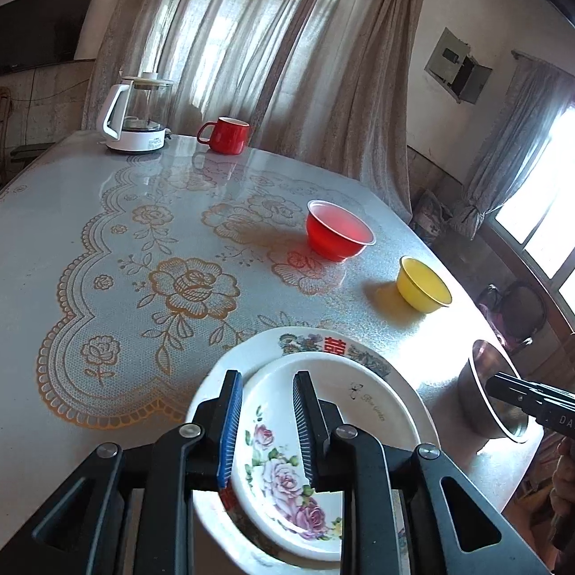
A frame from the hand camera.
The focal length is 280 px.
Q: Which side edge, right or left, would the yellow bowl seen at [410, 283] leave the frame through if it took the longest horizontal path out? Return JSON.
A: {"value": "left"}
Q: Suppose someone pokes the yellow bowl seen at [410, 283] so it slides left in the picture; does it go away from the centre or toward the centre of the frame? Return JSON.
A: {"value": "toward the centre"}
